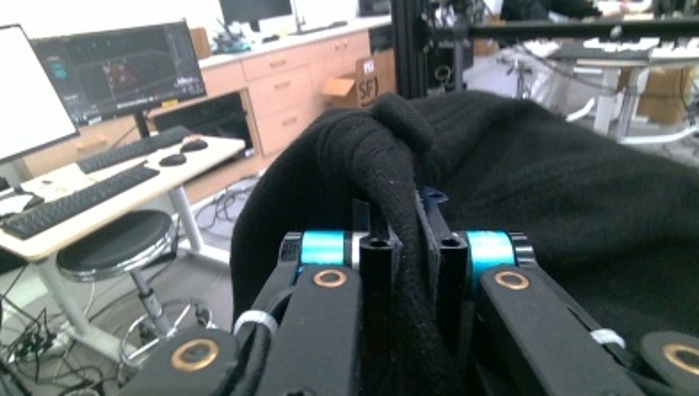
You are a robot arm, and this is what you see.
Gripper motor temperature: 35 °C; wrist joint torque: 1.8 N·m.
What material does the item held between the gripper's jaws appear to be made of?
Soft black fabric
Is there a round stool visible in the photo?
Yes, a round stool is visible on the left side.
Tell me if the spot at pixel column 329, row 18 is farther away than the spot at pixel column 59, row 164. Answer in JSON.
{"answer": true}
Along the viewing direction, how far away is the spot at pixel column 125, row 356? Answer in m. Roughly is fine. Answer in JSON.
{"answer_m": 1.4}
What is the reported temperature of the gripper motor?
35 °C
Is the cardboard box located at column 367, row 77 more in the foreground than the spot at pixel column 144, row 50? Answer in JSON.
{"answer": false}
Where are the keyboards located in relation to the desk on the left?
On top of the desk
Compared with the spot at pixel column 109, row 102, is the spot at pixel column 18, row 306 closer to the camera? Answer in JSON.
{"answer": false}
